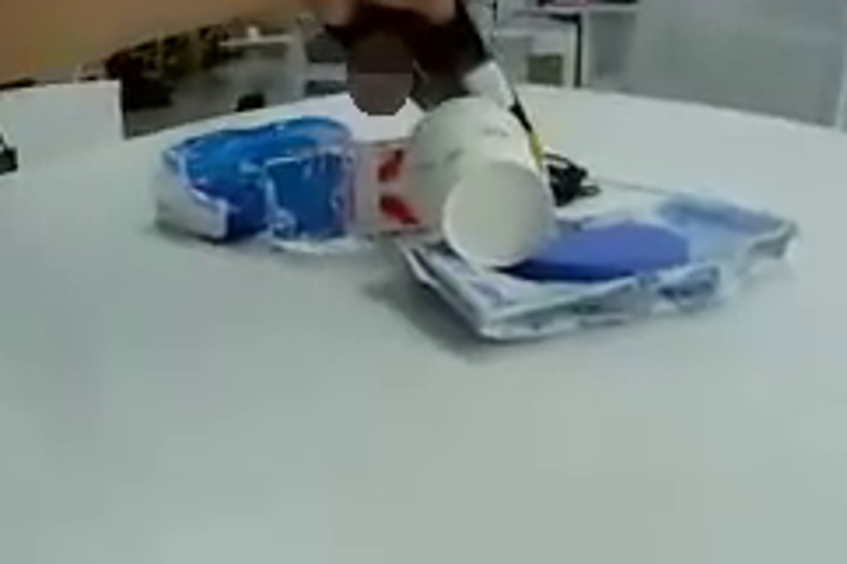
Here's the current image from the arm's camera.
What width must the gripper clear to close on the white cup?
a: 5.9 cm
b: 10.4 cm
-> a
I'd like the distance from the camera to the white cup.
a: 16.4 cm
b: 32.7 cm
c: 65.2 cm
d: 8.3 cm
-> b
